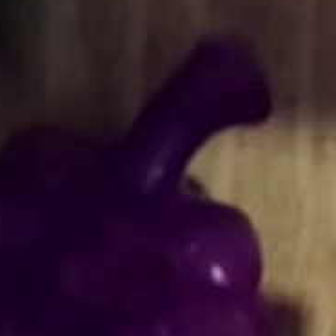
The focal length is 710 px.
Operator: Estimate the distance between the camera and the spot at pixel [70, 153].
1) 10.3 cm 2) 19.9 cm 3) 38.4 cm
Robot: 1) 10.3 cm
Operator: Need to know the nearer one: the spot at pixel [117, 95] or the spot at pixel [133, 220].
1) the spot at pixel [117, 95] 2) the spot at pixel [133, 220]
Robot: 2) the spot at pixel [133, 220]
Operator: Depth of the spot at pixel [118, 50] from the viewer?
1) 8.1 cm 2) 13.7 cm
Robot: 2) 13.7 cm
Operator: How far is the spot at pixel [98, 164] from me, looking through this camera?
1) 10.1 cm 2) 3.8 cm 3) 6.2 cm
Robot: 1) 10.1 cm
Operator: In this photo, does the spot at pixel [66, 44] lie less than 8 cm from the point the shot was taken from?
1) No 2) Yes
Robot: 1) No
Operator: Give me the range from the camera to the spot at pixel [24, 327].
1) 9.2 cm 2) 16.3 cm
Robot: 1) 9.2 cm
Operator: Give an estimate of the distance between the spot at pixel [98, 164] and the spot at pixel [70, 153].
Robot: 0.5 cm.
